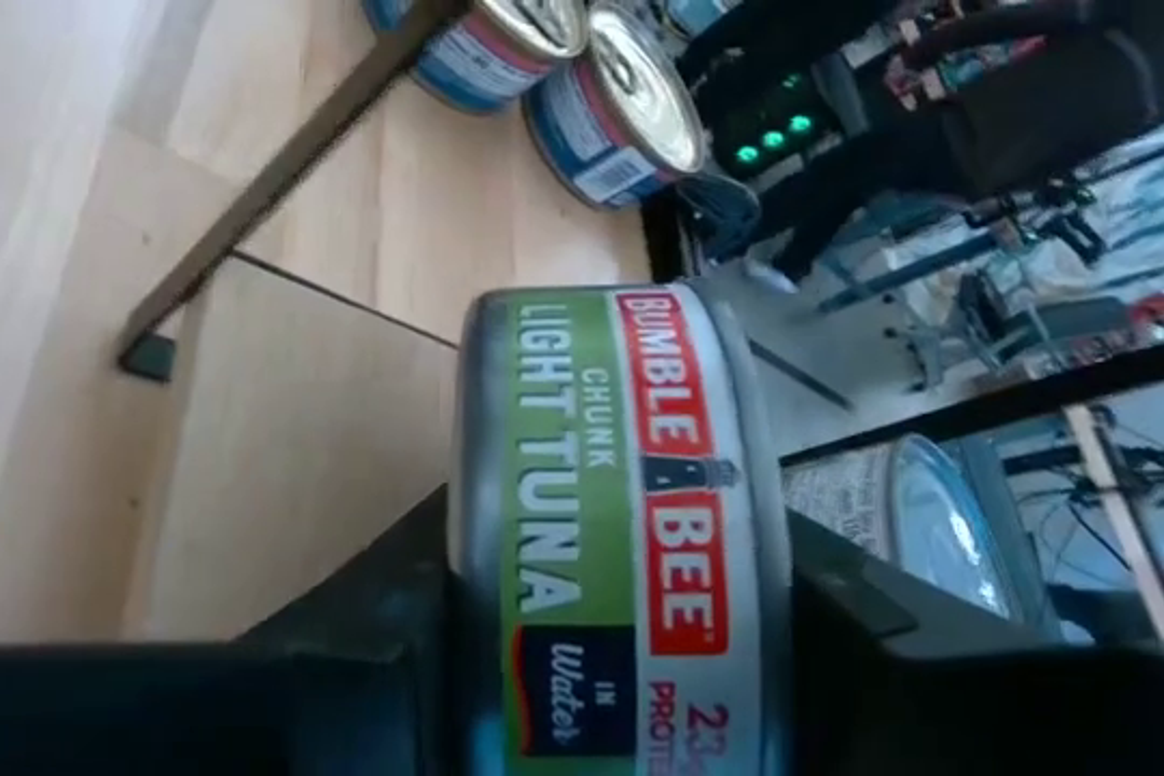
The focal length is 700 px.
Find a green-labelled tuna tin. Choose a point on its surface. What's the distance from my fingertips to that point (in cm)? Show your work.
Where the fingertips would meet: pixel (573, 509), depth ≈ 10.9 cm
Green-labelled tuna tin: pixel (621, 557), depth ≈ 7.0 cm
Forward = object depth − fingertip depth = 7.0 − 10.9 = -3.9 cm
Right of the fingertips ≈ 0.1 cm
Down from the fingertips ≈ -0.2 cm
Straight-line distance = √(forward² + right² + down²) = √((-3.9)² + 0.1² + (-0.2)²) = 3.9 cm
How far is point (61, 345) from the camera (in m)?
0.145
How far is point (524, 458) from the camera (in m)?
0.075
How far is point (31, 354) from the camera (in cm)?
14.0
